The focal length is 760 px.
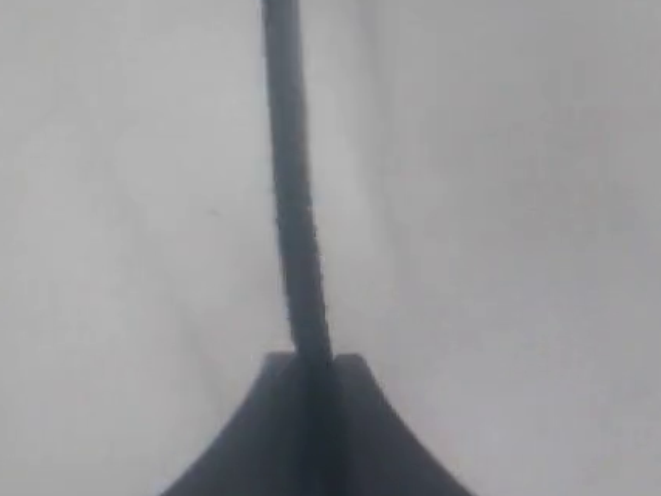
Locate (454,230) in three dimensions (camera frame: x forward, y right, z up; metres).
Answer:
(0.206, 0.033, 0.005)

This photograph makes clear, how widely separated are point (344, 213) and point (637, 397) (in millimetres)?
91

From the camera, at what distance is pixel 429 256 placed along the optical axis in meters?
0.21

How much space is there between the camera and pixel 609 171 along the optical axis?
7.84 inches

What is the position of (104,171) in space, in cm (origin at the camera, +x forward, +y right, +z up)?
(21.6, -6.4, 2.2)

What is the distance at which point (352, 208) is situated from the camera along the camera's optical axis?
8.21 inches

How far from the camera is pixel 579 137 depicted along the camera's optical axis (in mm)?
199

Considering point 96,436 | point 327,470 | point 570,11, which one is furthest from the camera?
point 96,436

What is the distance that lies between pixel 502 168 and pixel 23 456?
0.16m

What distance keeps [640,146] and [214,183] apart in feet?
0.37

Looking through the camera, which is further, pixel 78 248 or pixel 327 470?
pixel 78 248

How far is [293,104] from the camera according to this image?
0.21 metres

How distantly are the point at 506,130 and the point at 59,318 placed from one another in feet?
0.45

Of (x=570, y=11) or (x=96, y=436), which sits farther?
(x=96, y=436)

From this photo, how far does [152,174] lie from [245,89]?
0.118 feet

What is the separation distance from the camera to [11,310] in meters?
0.22

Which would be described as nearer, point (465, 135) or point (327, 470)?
point (327, 470)

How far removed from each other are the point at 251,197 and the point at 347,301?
0.04 meters

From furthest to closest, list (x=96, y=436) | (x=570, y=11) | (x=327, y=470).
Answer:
(x=96, y=436) → (x=570, y=11) → (x=327, y=470)

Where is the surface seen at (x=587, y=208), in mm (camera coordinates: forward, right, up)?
(201, 67, 10)

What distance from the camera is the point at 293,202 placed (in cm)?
21.0

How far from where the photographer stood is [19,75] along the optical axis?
0.709 feet

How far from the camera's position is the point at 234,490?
76 mm
